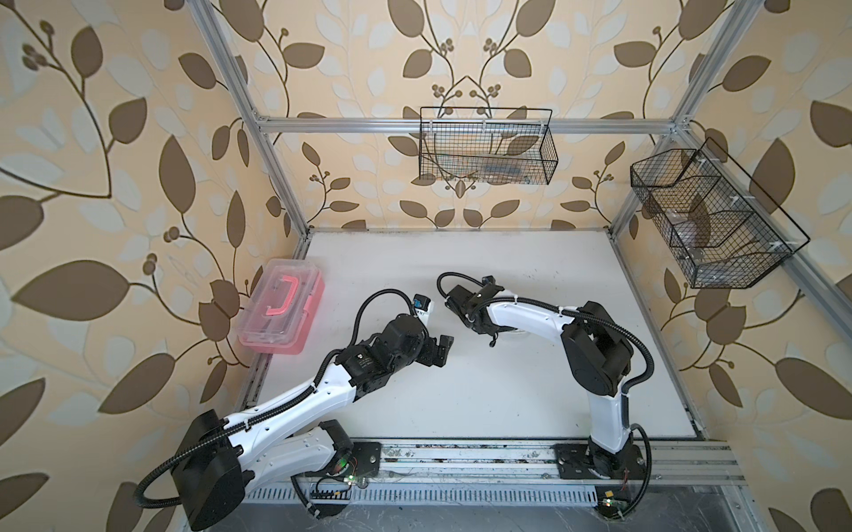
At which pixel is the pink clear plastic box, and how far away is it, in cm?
(281, 316), 88.3 cm
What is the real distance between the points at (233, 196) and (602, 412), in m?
0.99
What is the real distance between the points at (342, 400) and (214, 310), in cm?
49.6
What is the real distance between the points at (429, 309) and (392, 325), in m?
0.15
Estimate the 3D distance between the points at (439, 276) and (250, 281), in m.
0.56
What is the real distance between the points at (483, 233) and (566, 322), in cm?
73.4
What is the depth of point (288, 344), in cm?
87.2
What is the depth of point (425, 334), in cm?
67.4
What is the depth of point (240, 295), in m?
0.90
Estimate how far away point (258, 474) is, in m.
0.48
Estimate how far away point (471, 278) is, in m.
0.84
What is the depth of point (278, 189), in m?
1.09
